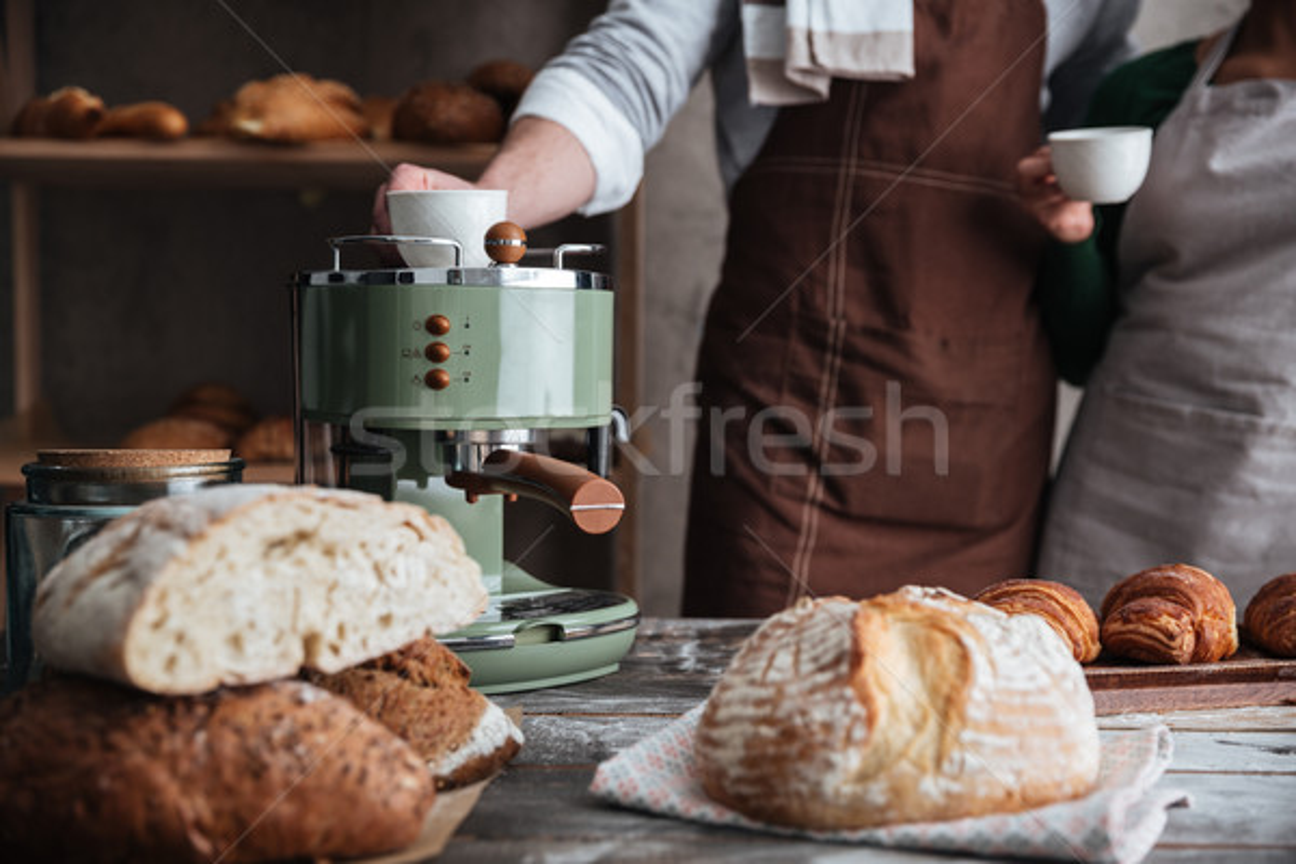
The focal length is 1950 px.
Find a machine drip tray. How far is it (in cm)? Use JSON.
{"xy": [545, 636], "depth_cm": 135.2}
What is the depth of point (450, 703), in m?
1.137
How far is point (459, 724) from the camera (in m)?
1.131
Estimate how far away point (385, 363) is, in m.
1.326
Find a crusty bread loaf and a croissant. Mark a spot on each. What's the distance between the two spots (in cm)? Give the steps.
Crusty bread loaf: pixel (253, 588), depth ≈ 105.1 cm
Croissant: pixel (1169, 616), depth ≈ 132.1 cm
Offset across the image ≈ 56.9 cm
Depth offset = 132.1 - 105.1 = 27.0 cm
Total distance = √(offset across the image² + depth offset²) = √(56.9² + 27.0²) = 63.0 cm
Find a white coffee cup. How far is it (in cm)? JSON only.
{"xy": [446, 223], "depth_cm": 136.2}
